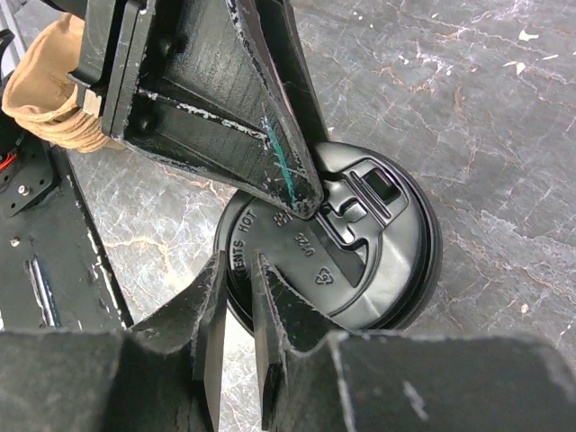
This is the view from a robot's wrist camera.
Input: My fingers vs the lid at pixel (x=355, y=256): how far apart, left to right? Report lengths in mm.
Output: Approximately 43 millimeters right.
